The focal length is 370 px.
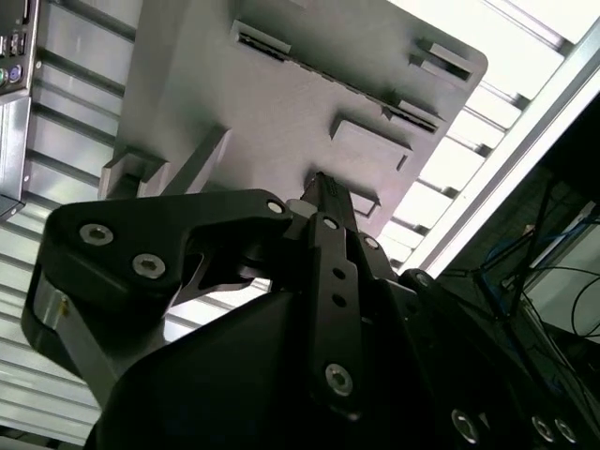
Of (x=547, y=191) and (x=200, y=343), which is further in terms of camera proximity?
(x=547, y=191)

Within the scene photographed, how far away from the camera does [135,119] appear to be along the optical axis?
265mm

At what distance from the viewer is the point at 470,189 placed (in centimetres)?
29.3

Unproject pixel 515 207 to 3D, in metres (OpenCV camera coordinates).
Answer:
(0.706, -0.050, 1.202)

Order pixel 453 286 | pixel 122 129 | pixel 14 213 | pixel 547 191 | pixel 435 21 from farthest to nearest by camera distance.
pixel 453 286
pixel 547 191
pixel 14 213
pixel 122 129
pixel 435 21

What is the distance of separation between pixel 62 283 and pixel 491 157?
0.29 meters

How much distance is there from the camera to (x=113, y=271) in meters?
0.07

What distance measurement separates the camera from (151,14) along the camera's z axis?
230mm

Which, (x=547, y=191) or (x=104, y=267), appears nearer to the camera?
(x=104, y=267)

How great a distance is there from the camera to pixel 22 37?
0.22 m

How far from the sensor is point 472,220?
1.010 feet

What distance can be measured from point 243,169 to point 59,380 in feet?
1.17

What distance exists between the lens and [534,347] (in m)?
1.12

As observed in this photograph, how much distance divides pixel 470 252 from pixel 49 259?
1380mm

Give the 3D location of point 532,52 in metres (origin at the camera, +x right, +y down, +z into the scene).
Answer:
(0.153, -0.111, 0.240)

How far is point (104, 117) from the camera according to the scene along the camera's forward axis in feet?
0.89

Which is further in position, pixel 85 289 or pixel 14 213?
pixel 14 213

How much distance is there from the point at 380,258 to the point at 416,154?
0.17 metres

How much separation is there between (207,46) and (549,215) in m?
1.27

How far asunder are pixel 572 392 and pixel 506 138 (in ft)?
3.79

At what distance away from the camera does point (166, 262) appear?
77 millimetres

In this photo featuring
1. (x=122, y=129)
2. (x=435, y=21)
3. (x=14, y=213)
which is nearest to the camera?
(x=435, y=21)

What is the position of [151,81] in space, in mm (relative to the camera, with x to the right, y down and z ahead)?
(-100, -96, 251)
